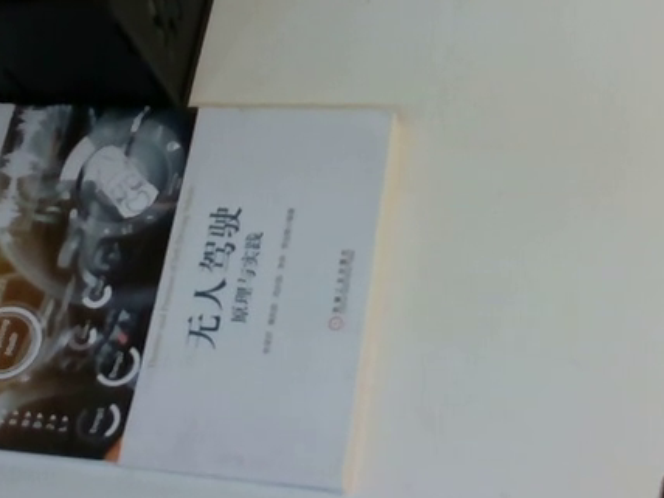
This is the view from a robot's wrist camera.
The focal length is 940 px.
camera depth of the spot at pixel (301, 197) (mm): 468
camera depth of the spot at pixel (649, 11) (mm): 477
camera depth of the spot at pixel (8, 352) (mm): 472
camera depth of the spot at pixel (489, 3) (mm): 501
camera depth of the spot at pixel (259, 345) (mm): 440
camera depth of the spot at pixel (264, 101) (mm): 508
